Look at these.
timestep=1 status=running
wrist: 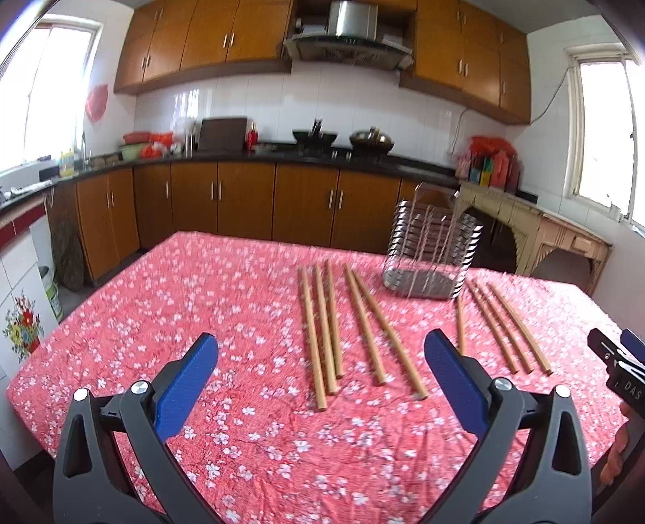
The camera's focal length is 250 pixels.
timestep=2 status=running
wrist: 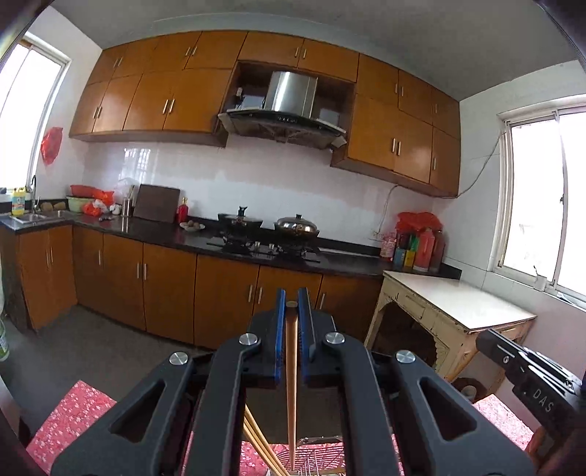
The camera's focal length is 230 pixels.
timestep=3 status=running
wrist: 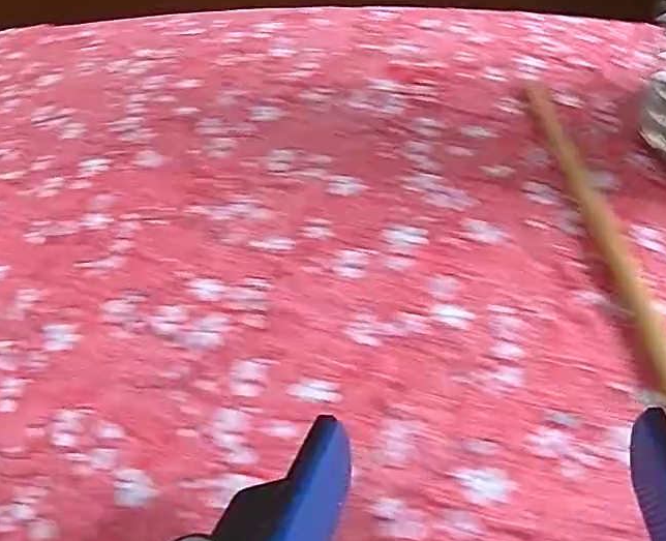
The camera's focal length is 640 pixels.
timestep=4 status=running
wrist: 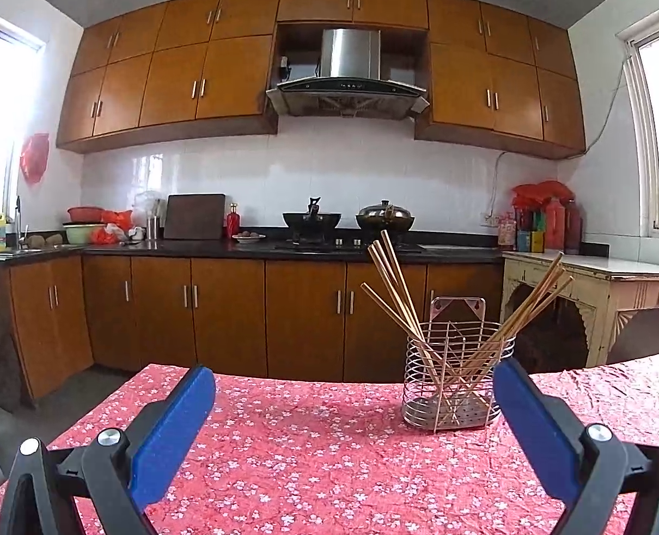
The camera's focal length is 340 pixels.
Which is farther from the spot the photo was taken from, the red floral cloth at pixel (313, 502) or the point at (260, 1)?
point at (260, 1)
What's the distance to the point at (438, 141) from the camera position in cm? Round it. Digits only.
190
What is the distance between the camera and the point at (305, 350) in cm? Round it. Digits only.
152
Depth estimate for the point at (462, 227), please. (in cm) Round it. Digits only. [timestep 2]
143
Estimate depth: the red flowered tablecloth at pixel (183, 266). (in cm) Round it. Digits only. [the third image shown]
21
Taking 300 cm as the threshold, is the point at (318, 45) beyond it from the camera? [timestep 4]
no
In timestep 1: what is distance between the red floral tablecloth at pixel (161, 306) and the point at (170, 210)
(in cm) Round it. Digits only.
149
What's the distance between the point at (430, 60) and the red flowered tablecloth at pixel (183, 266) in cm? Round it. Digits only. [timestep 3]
15
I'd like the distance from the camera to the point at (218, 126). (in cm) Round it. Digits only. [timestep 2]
130
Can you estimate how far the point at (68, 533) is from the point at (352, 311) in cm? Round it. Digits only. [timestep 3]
10
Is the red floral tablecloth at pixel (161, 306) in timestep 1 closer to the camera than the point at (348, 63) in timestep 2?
yes
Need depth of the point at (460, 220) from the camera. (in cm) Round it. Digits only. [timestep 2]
147
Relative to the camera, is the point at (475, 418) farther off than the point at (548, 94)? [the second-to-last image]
no
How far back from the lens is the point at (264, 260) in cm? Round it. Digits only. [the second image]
123
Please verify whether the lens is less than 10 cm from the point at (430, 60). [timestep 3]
no
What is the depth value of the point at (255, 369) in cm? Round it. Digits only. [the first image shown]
21
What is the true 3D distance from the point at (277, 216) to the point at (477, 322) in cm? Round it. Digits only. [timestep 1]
130
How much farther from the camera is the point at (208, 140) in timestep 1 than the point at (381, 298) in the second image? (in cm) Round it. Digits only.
40
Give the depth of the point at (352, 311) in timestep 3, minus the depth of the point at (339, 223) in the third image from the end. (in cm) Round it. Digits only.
-161
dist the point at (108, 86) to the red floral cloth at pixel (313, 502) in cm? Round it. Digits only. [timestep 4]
235
